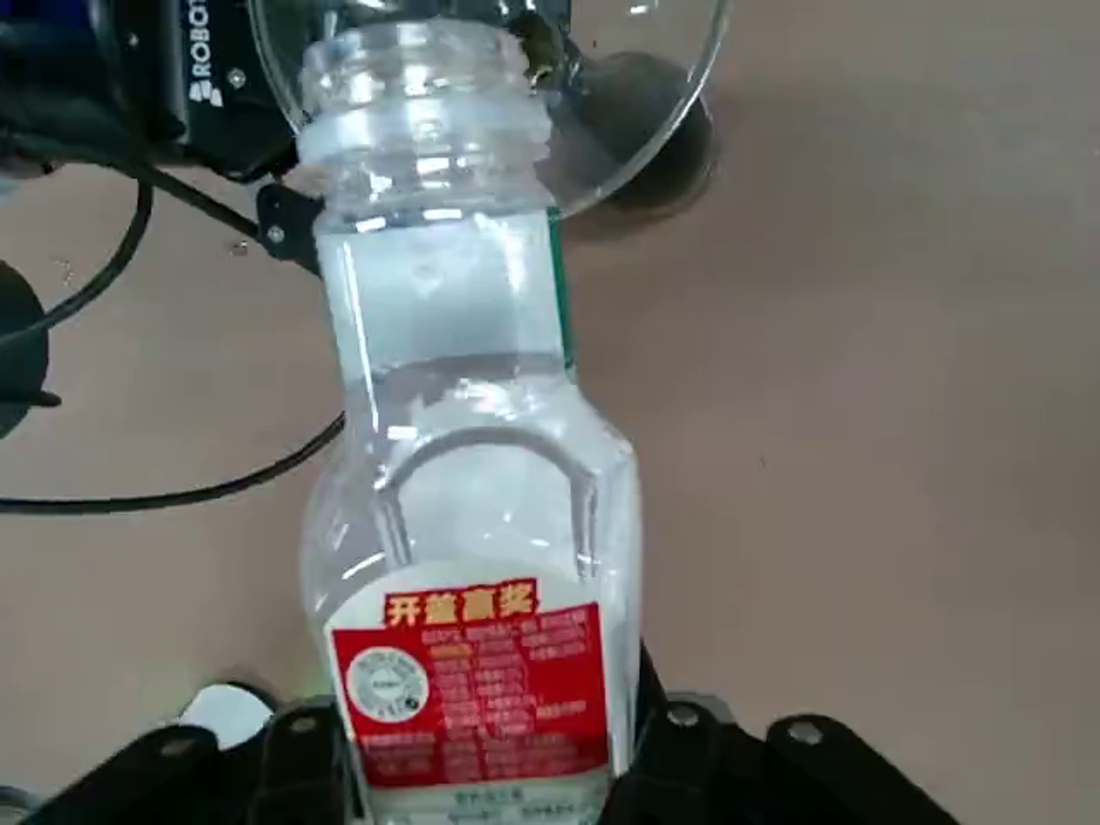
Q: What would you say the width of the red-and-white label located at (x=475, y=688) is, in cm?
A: 4.1
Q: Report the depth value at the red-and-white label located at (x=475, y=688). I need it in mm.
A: 102
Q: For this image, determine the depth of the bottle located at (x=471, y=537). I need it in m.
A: 0.101
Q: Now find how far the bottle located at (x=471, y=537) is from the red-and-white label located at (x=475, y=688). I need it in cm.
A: 2.4
